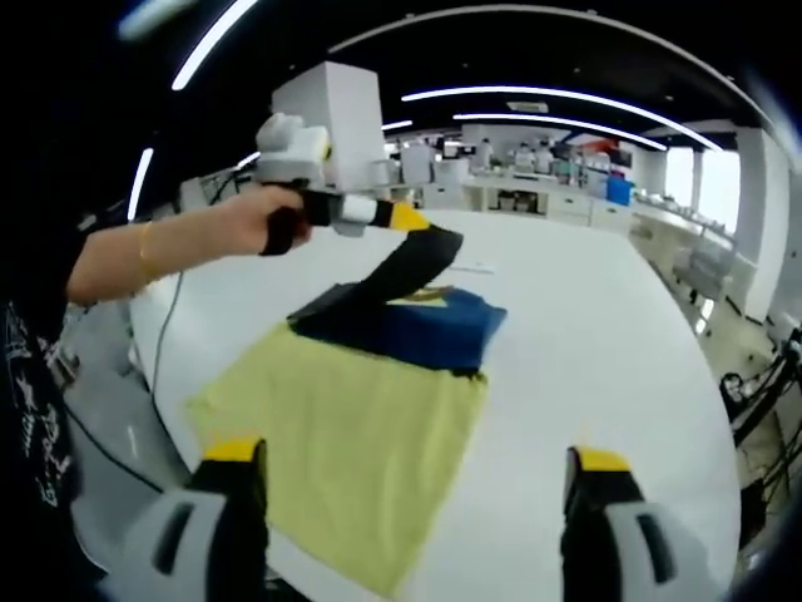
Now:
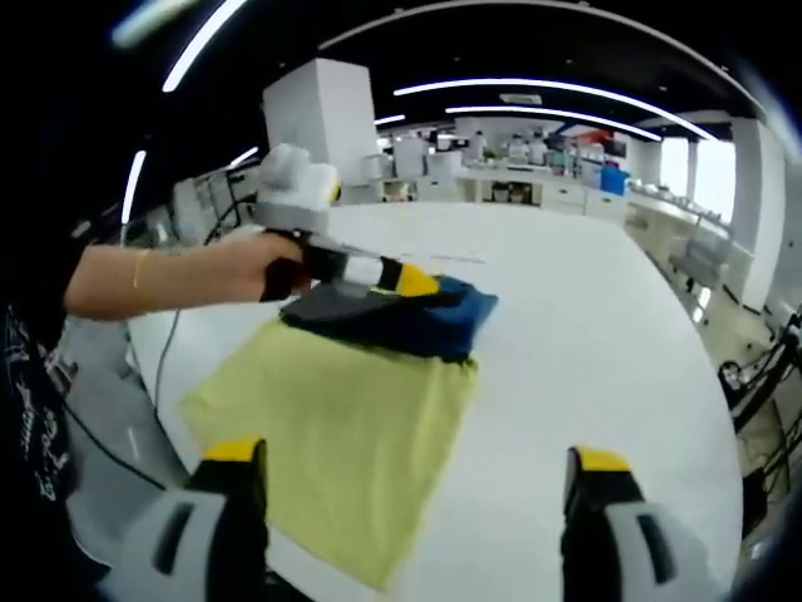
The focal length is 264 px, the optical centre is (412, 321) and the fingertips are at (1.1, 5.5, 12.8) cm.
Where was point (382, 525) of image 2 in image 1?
[390, 534]
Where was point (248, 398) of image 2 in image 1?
[254, 402]
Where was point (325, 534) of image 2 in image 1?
[330, 540]
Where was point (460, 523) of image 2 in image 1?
[468, 533]
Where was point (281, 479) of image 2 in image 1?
[286, 484]
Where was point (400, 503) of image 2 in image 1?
[408, 513]
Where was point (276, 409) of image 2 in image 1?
[282, 414]
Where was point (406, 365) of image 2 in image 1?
[415, 377]
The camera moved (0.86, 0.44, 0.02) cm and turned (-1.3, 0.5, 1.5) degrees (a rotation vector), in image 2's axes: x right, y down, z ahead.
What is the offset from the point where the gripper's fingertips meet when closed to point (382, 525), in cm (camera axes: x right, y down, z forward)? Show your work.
Same point in image 1: (390, 534)
Lens distortion: too large to triangulate
Estimated depth ≈ 16.0 cm
Right of the camera ≈ -2.3 cm
Down from the camera ≈ 15.9 cm
From the fingertips = (right, down, depth) - fingertips = (-2.3, 15.9, 16.0) - (1.1, 5.5, 12.8) = (-3.4, 10.4, 3.2) cm
Between the fingers? no
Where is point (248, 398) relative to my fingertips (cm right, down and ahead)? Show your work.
Same point in image 1: (254, 402)
Lens distortion: too large to triangulate
Estimated depth ≈ 27.7 cm
Right of the camera ≈ -20.7 cm
Down from the camera ≈ 9.6 cm
From the fingertips = (right, down, depth) - fingertips = (-20.7, 9.6, 27.7) - (1.1, 5.5, 12.8) = (-21.8, 4.1, 14.9) cm
Between the fingers? no
